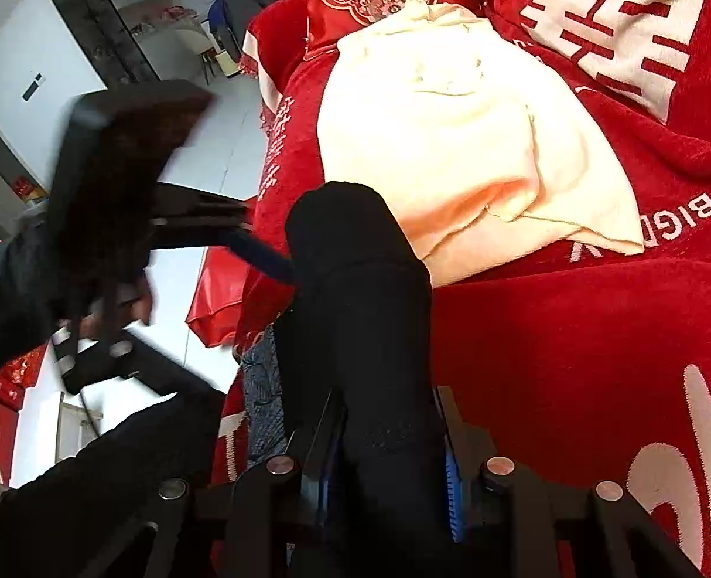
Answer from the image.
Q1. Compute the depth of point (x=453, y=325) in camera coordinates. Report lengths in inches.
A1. 9.3in.

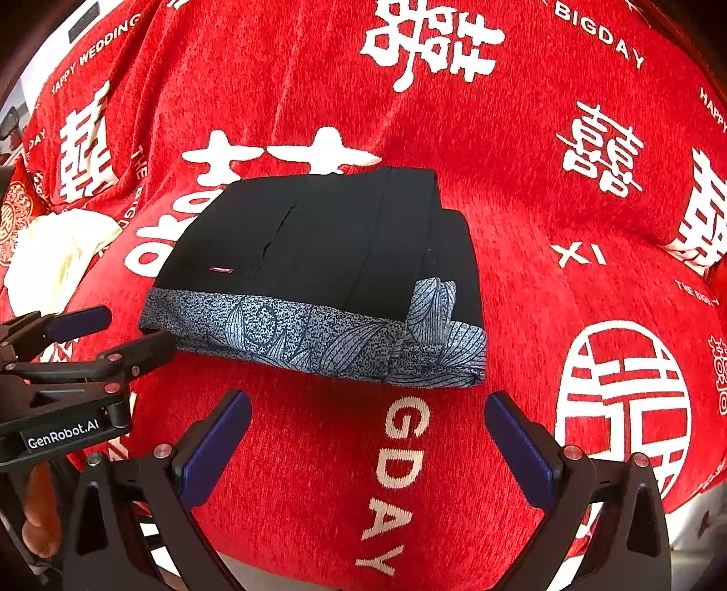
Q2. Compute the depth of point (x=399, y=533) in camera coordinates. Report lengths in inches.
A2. 6.0in.

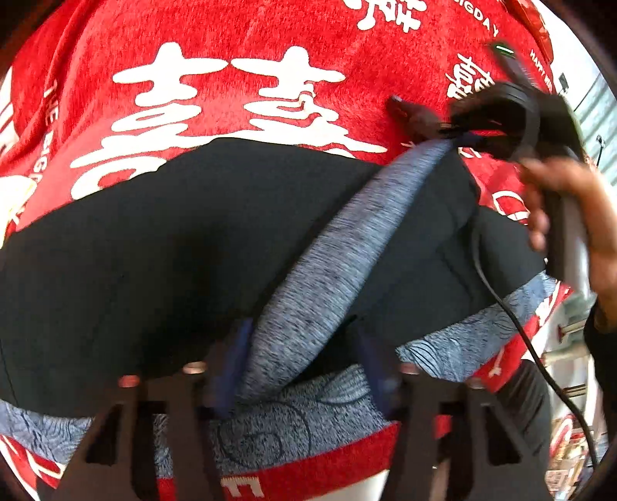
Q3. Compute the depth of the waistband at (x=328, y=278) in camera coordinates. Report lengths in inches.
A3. 4.8in.

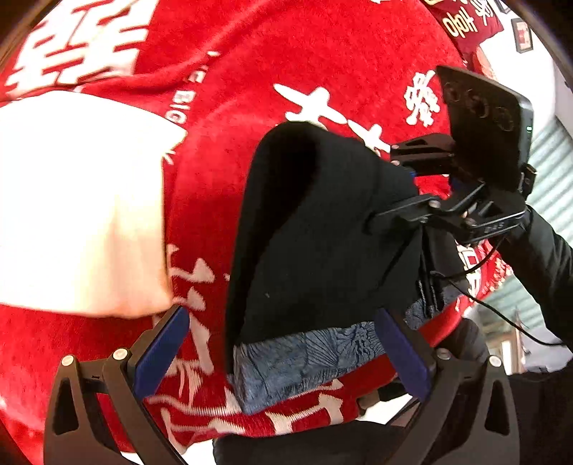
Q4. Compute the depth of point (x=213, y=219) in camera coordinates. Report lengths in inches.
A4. 8.4in.

